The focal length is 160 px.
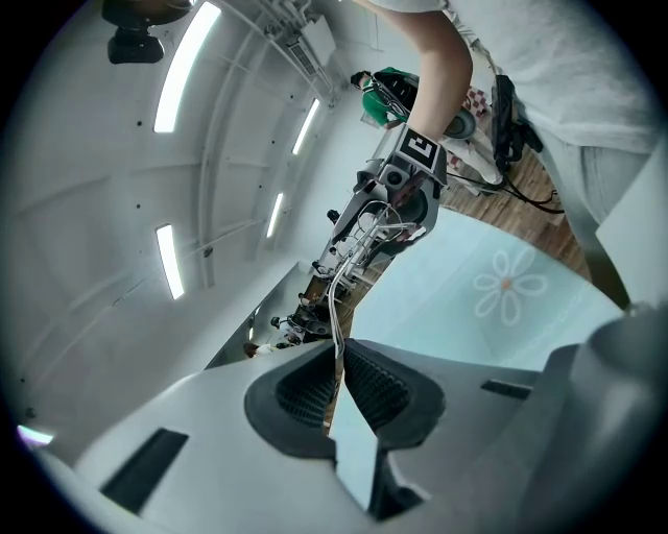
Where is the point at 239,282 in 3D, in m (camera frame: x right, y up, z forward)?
(-2.529, -0.475, 3.707)

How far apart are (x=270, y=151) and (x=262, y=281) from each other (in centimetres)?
332.8

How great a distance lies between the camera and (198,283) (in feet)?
9.45

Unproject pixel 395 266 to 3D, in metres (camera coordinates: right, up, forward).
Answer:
(0.322, -0.014, 0.841)

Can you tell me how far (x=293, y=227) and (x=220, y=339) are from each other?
3.81 m

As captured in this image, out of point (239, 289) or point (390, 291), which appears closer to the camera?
point (390, 291)

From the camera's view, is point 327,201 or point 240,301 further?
point 327,201

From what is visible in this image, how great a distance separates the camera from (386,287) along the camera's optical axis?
783 millimetres

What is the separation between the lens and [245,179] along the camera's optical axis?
9.543 feet

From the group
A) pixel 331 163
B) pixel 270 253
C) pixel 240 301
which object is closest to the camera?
pixel 240 301

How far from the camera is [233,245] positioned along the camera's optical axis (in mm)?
3520

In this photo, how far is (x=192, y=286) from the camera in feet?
8.92

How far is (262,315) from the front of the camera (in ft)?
19.18

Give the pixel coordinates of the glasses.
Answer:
(373,231)

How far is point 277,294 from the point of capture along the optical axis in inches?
223.67

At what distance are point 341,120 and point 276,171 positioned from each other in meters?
2.42

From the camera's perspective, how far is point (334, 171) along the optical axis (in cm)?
423.0

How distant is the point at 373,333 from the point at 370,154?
4790 mm

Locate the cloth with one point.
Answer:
(502,282)
